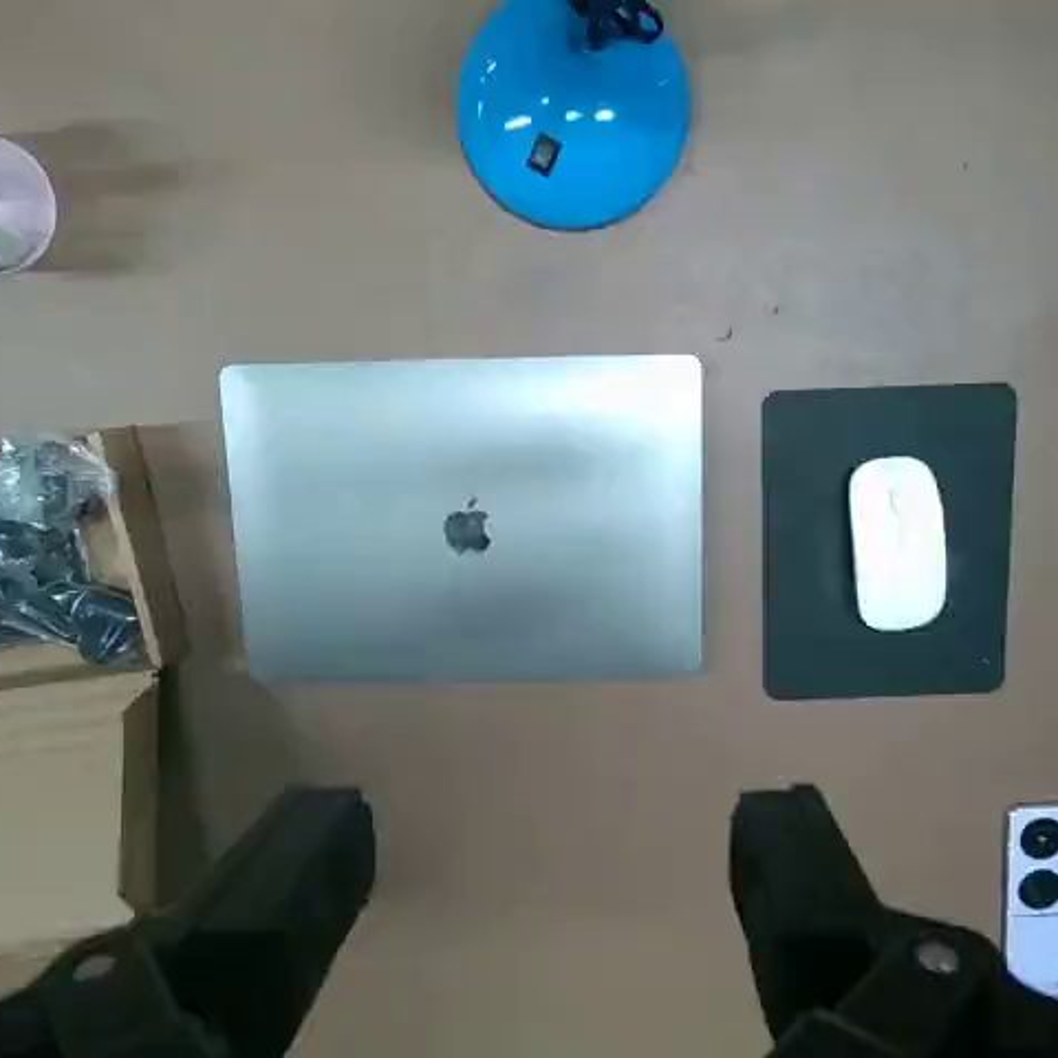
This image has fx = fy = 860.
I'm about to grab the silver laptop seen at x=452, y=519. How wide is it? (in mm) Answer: Around 209 mm, I'd say.
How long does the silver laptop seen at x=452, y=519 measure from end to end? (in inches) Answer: 12.0 in or so.
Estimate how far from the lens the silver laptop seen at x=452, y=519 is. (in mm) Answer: The camera is 553 mm from the silver laptop seen at x=452, y=519.
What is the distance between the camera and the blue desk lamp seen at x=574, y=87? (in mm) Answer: The camera is 503 mm from the blue desk lamp seen at x=574, y=87.
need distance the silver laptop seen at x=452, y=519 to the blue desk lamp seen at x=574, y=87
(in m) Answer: About 0.273 m apart.
